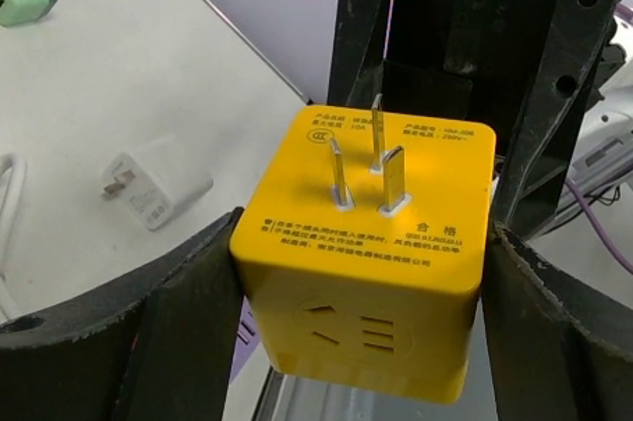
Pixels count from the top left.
Query: If the only one of the adapter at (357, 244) and the white plug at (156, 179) left unmoved is the one nearest the lens, is the adapter left unmoved?
Result: yes
Query: If this photo were mirrored left to right, would the white plug end up on the right half?
Result: yes
Query: If you scanned the image starting at its left edge, which would you reach last, the adapter or the white plug?
Result: the adapter
Query: Towing the adapter and the white plug away from the lens together, is the adapter the trailing one?
Result: yes
